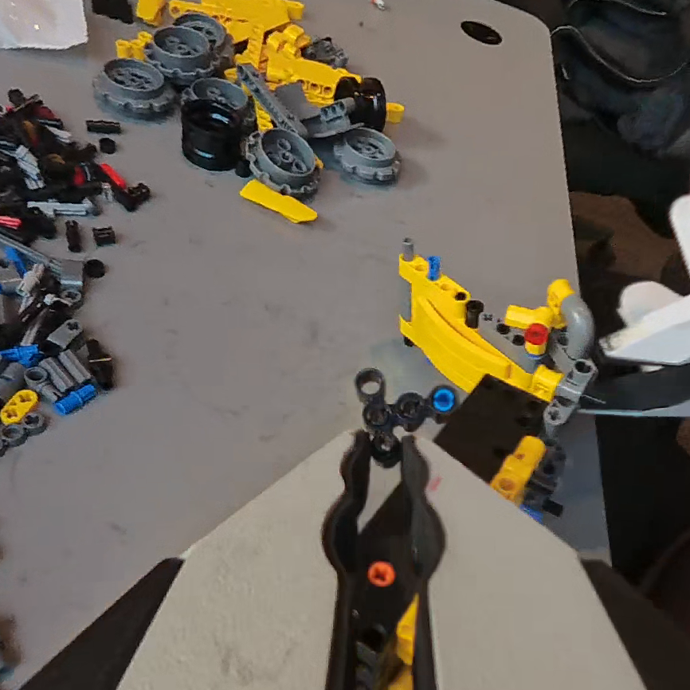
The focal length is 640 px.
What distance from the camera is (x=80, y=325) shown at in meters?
0.269

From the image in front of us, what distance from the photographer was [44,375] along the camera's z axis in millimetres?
249

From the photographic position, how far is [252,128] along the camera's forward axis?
40.2cm

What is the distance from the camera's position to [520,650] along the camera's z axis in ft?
0.236

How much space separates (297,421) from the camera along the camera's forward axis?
267mm

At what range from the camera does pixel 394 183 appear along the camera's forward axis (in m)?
0.408

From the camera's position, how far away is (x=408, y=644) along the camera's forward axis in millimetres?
159

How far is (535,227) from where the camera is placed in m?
0.412

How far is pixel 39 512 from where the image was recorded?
0.707 feet
